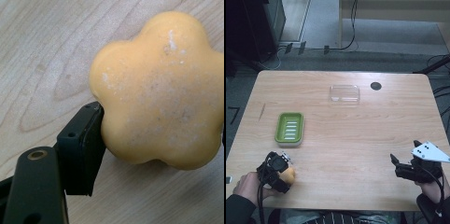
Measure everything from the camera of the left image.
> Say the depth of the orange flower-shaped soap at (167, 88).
0.063 m.
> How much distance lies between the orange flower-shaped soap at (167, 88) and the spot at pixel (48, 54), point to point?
0.075 m.
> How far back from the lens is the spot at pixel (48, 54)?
0.114 m.
